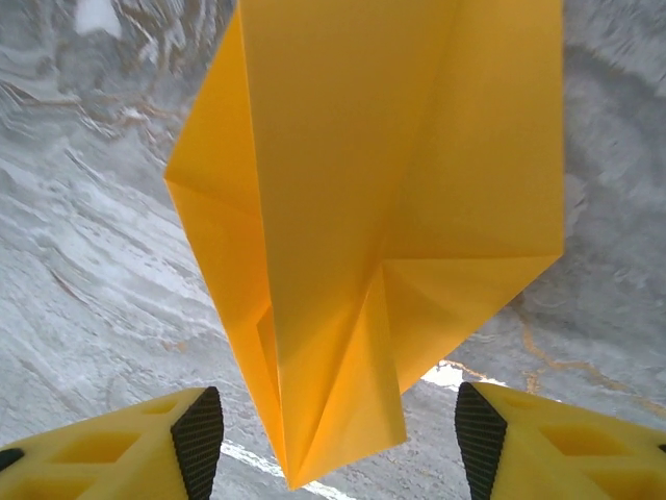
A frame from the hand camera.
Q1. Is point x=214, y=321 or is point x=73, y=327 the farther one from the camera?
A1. point x=73, y=327

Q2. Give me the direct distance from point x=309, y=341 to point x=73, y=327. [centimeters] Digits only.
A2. 13.6

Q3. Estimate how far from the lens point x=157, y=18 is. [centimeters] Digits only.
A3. 13.7

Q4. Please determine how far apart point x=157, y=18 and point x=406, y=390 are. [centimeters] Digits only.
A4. 15.1

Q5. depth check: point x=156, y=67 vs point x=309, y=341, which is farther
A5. point x=156, y=67

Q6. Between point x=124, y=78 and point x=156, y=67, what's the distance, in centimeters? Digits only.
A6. 1.5

